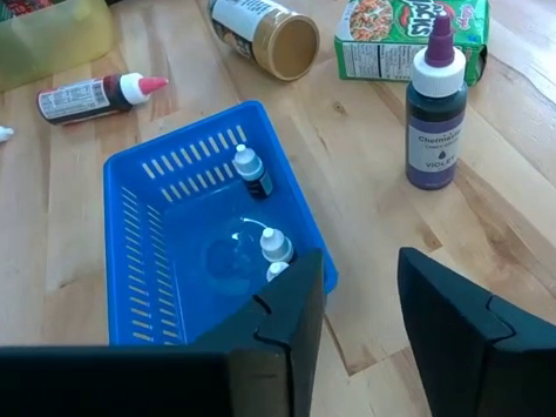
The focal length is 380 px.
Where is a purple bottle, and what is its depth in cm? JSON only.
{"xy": [435, 109], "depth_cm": 21.0}
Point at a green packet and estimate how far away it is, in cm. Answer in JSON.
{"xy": [411, 32], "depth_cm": 30.9}
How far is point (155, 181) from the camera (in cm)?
27.4
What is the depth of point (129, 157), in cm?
25.6
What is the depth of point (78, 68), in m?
0.441
